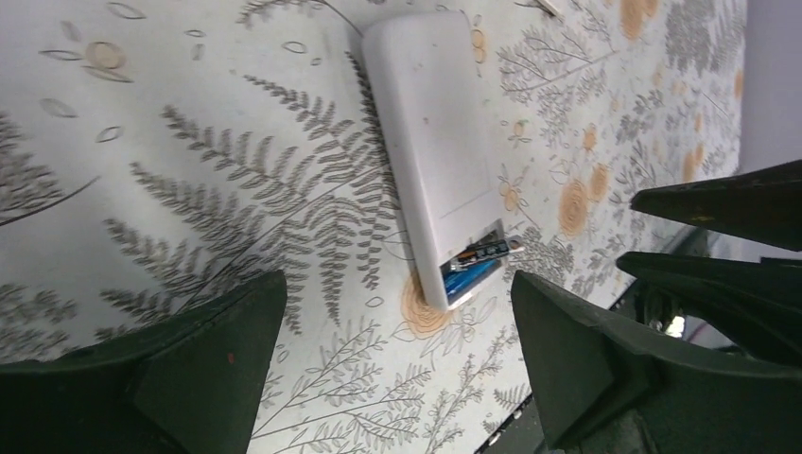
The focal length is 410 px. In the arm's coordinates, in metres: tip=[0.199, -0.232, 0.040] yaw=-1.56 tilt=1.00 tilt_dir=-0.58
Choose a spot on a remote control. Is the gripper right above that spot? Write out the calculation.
Remote control: at (436, 141)
Spot straight below the gripper: (348, 269)
Offset right in the picture: about 0.031 m
Offset up in the picture: about 0.055 m
Picture right, in the arm's axes = (cos(yaw), sin(yaw)) = (cos(-1.56), sin(-1.56)) = (0.011, -1.000)
Picture up, in the arm's axes = (-sin(yaw), cos(yaw)) = (1.000, 0.011)
Move = offset right * picture right + offset up * picture up = 0.031 * (0.011, -1.000) + 0.055 * (1.000, 0.011) = (0.055, -0.030) m
New position = tip + move = (0.199, -0.232) + (0.055, -0.030) = (0.254, -0.262) m
Length of the move = sqrt(0.055^2 + (-0.030)^2) = 0.063 m
Lined up (within 0.02 m)? 0.063 >= 0.02, so no
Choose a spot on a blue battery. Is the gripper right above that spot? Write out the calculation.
Blue battery: at (472, 278)
Spot straight below the gripper: (348, 269)
Offset right in the picture: about 0.066 m
Offset up in the picture: about -0.011 m
Picture right, in the arm's axes = (cos(yaw), sin(yaw)) = (cos(-1.56), sin(-1.56)) = (0.011, -1.000)
Picture up, in the arm's axes = (-sin(yaw), cos(yaw)) = (1.000, 0.011)
Move = offset right * picture right + offset up * picture up = 0.066 * (0.011, -1.000) + (-0.011) * (1.000, 0.011) = (-0.010, -0.066) m
New position = tip + move = (0.199, -0.232) + (-0.010, -0.066) = (0.189, -0.298) m
Length of the move = sqrt((-0.010)^2 + (-0.066)^2) = 0.067 m
Lined up (within 0.02 m)? 0.067 >= 0.02, so no
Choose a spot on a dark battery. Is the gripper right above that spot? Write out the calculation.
Dark battery: at (486, 252)
Spot straight below the gripper: (348, 269)
Offset right in the picture: about 0.068 m
Offset up in the picture: about 0.003 m
Picture right, in the arm's axes = (cos(yaw), sin(yaw)) = (cos(-1.56), sin(-1.56)) = (0.011, -1.000)
Picture up, in the arm's axes = (-sin(yaw), cos(yaw)) = (1.000, 0.011)
Move = offset right * picture right + offset up * picture up = 0.068 * (0.011, -1.000) + 0.003 * (1.000, 0.011) = (0.004, -0.068) m
New position = tip + move = (0.199, -0.232) + (0.004, -0.068) = (0.203, -0.300) m
Length of the move = sqrt(0.004^2 + (-0.068)^2) = 0.068 m
Lined up (within 0.02 m)? 0.068 >= 0.02, so no
